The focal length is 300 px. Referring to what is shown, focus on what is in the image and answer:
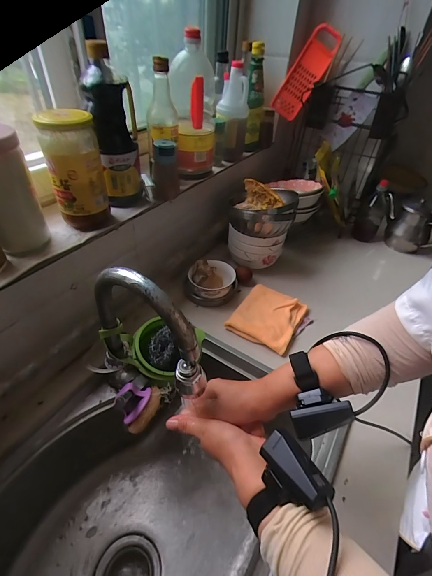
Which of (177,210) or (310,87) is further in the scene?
(310,87)

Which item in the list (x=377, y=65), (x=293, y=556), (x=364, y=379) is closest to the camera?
(x=293, y=556)

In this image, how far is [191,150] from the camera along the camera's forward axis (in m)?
0.696

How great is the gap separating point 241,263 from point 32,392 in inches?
21.23

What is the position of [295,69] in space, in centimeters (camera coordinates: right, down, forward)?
(24.4, -67.4, 92.9)

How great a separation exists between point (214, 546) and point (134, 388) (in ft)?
1.059

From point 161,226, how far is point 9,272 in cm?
31.7

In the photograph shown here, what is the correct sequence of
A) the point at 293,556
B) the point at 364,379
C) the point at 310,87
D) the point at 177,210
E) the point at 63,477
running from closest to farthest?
the point at 293,556
the point at 364,379
the point at 63,477
the point at 177,210
the point at 310,87

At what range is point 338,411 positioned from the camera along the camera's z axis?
344 mm

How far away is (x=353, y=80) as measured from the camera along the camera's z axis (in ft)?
2.799

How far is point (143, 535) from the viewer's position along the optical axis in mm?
545

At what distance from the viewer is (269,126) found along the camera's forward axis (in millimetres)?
966

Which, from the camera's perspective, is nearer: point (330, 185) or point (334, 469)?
point (334, 469)

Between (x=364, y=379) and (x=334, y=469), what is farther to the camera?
(x=334, y=469)

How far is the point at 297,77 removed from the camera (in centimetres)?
92.9

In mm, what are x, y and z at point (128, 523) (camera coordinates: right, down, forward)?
(-161, 433, 554)

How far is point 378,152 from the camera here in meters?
0.962

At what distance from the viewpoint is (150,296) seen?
1.069 ft

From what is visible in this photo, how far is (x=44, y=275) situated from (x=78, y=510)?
1.433 ft

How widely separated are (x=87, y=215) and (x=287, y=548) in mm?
516

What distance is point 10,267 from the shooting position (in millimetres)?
453

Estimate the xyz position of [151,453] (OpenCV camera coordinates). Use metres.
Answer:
(-0.137, 0.353, 0.643)

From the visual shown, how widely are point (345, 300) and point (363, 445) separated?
0.689 m
